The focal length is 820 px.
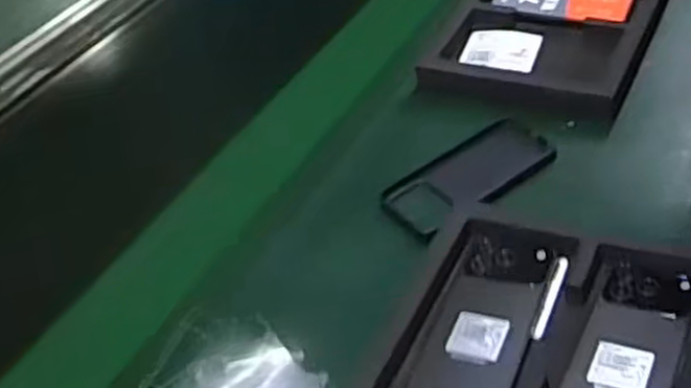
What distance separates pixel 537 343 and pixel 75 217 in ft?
3.524

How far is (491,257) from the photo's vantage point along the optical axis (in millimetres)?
665

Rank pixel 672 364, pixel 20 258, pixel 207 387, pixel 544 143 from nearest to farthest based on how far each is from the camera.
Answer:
pixel 672 364 → pixel 207 387 → pixel 544 143 → pixel 20 258

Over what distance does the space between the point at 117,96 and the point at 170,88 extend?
0.087 meters

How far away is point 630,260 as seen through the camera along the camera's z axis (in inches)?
24.94

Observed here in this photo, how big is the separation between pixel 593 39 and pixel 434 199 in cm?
29.6

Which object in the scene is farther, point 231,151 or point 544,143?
point 231,151

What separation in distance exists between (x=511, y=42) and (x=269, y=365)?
0.473 m

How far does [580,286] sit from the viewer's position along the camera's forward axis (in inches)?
24.64

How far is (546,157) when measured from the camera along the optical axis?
774 millimetres

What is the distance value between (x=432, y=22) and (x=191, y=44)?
61.8cm

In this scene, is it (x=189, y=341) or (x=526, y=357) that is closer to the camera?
(x=526, y=357)

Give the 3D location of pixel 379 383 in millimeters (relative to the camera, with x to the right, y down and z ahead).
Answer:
(27, 135, 603)

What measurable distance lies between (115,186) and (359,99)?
2.301 feet

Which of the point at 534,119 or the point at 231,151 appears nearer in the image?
the point at 534,119

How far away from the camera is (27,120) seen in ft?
4.670

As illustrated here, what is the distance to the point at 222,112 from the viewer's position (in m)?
1.537

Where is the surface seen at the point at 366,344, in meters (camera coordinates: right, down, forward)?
(0.018, 0.113, 0.634)

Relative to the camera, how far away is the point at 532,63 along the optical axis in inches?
33.78

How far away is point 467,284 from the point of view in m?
0.652

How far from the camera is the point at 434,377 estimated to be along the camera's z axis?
0.601 m

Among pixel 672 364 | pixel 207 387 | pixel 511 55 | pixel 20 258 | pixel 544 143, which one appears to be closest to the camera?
pixel 672 364

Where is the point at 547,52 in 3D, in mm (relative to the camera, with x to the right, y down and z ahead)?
(222, -156, 876)
